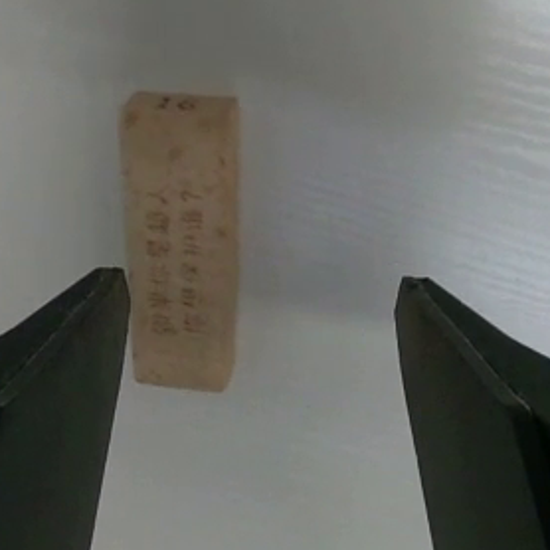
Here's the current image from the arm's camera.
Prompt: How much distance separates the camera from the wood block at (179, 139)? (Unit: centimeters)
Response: Approximately 17 centimeters

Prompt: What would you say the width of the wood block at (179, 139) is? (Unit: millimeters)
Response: Approximately 26 millimeters

